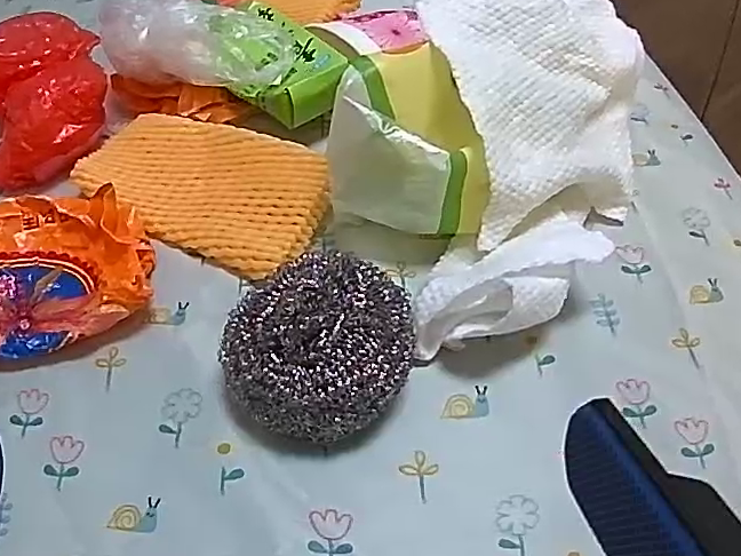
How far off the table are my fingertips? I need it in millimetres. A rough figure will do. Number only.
130

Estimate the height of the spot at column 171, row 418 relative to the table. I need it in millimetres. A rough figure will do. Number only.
0

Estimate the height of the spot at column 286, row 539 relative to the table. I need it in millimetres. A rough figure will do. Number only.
0

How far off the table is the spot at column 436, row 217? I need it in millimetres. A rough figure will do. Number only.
31

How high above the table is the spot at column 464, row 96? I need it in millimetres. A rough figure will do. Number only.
79

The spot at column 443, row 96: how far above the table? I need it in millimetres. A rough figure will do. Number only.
71

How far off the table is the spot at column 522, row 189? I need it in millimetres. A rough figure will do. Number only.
51

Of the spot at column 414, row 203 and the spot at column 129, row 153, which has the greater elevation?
spot at column 414, row 203

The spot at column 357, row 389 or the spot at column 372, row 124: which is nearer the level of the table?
spot at column 357, row 389

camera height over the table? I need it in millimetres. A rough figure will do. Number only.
243

